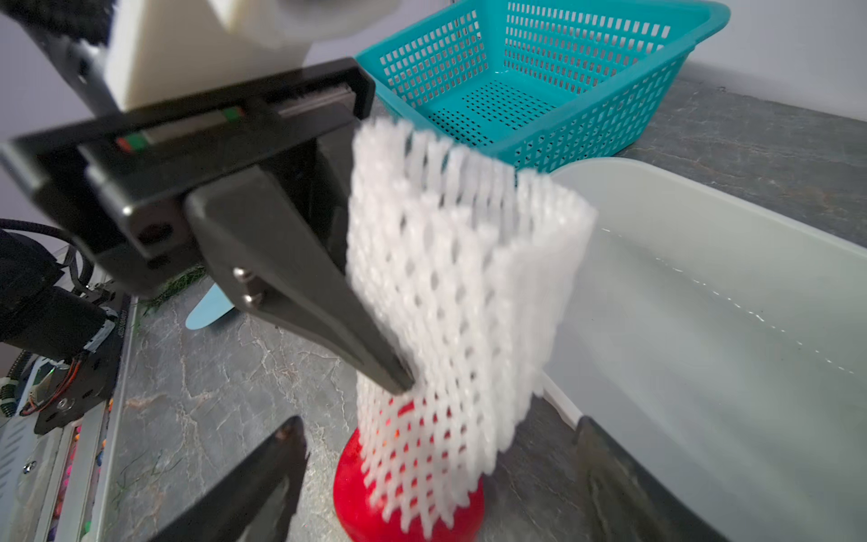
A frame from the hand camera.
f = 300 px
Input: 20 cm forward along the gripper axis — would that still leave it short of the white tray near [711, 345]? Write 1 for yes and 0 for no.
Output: 0
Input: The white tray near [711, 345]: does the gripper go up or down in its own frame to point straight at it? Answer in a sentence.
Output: Go down.
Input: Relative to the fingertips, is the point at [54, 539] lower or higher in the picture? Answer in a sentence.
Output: In the picture, the point at [54, 539] appears lower than the fingertips.
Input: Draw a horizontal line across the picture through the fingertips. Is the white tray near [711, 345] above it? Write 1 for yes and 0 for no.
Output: 1.
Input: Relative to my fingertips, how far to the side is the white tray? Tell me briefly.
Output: Maybe 17.5 cm right.
